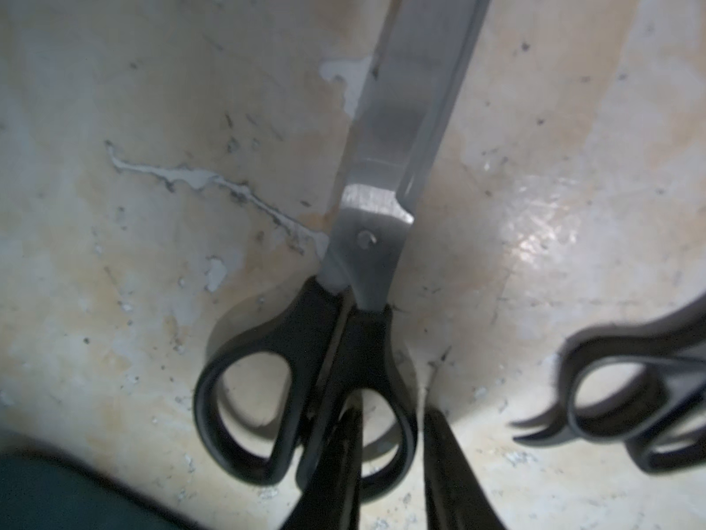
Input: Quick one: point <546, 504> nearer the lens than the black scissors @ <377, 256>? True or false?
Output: False.
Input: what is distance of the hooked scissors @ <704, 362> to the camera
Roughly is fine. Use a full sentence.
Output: The camera sees the hooked scissors @ <704, 362> at a depth of 6 cm.
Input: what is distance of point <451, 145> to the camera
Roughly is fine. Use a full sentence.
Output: Point <451, 145> sits 6 cm from the camera.
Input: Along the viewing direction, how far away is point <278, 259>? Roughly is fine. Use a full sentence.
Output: The depth of point <278, 259> is 8 cm.
